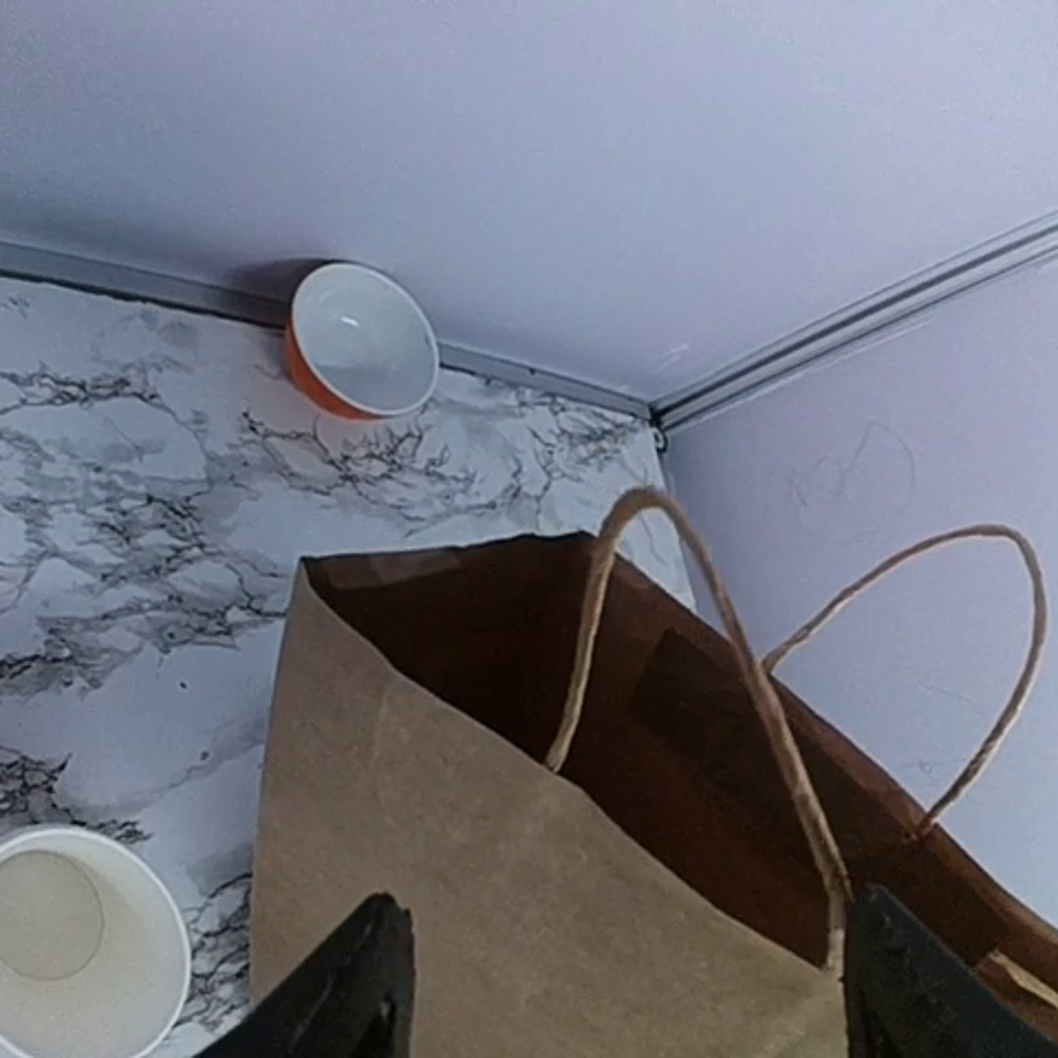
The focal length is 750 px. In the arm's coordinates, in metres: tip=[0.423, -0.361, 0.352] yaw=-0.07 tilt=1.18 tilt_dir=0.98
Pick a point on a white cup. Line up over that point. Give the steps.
White cup: pixel (69, 942)
Spot straight below the gripper: (172, 883)
Gap right in the image ≈ -0.020 m
Gap up in the image ≈ -0.040 m
Image right, in the arm's axes = (cos(yaw), sin(yaw)) = (cos(-0.07), sin(-0.07)) = (0.998, -0.070)
Image up, in the arm's axes = (-sin(yaw), cos(yaw)) = (0.070, 0.998)
Move = gap right * image right + gap up * image up = -0.020 * (0.998, -0.070) + (-0.040) * (0.070, 0.998) = (-0.023, -0.039) m
New position = tip + move = (0.423, -0.361) + (-0.023, -0.039) = (0.400, -0.400) m
Distance to move = sqrt((-0.023)^2 + (-0.039)^2) = 0.045 m
Lined up already (within 0.02 m)? 0.045 >= 0.02, so no
